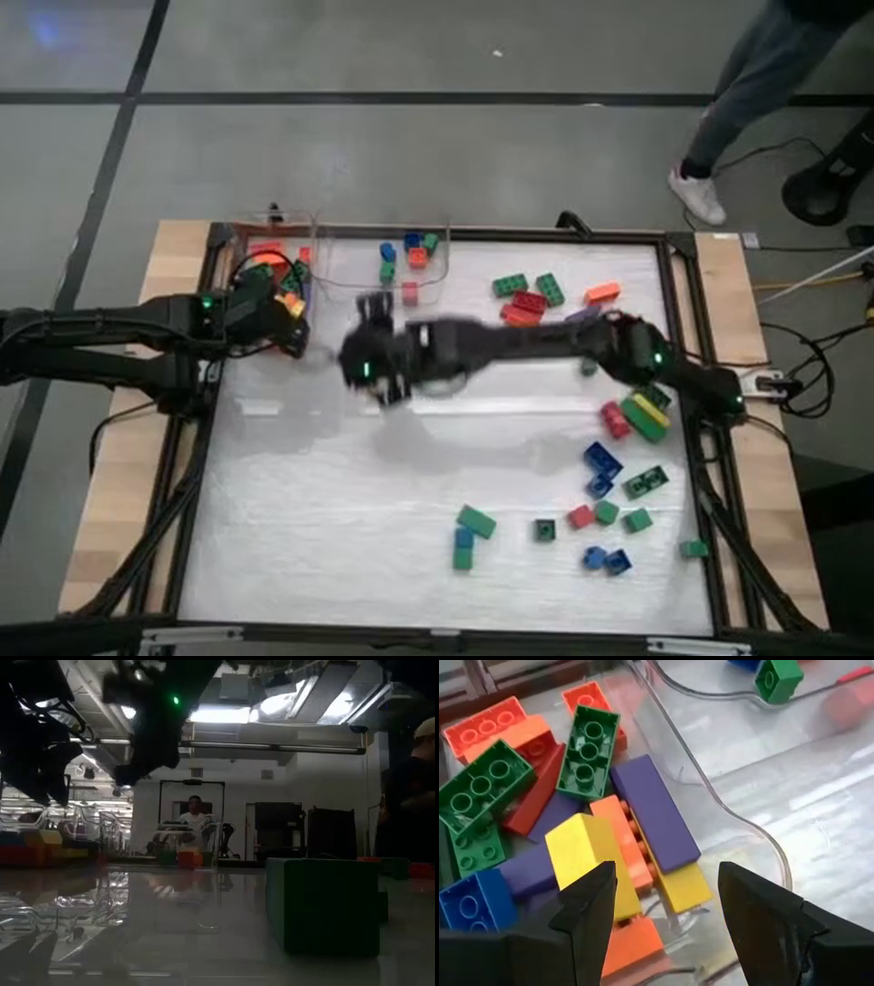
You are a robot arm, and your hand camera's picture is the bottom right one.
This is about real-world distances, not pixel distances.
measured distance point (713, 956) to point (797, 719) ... 22 centimetres
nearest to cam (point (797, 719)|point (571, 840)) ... Point (571, 840)
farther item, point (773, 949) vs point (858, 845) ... Point (858, 845)
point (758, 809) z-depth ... 24 centimetres
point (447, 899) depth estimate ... 16 centimetres
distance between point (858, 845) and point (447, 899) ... 28 centimetres
